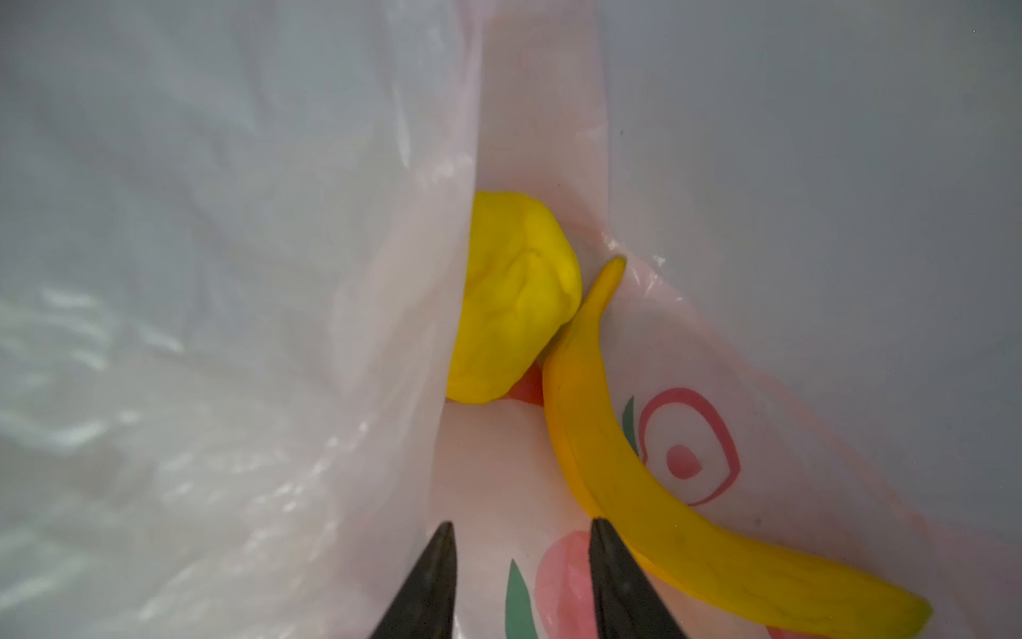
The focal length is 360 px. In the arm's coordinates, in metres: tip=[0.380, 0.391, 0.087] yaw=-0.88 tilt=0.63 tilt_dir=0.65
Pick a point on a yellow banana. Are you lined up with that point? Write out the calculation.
Yellow banana: pixel (785, 589)
Going straight down, the gripper lands at: (511, 481)
Offset right in the image ~ 0.118 m
Offset up in the image ~ -0.043 m
Image right, in the arm's axes = (cos(yaw), sin(yaw)) = (cos(-0.88), sin(-0.88)) = (0.637, -0.771)
Image up, in the arm's axes = (-sin(yaw), cos(yaw)) = (0.771, 0.637)
Move = offset right * image right + offset up * image up = 0.118 * (0.637, -0.771) + (-0.043) * (0.771, 0.637) = (0.042, -0.118) m
Goal = tip + move = (0.380, 0.391) + (0.042, -0.118) = (0.422, 0.273) m
Length of the move = sqrt(0.042**2 + (-0.118)**2) = 0.125 m
Lined up (within 0.02 m)? 0.125 >= 0.02, so no
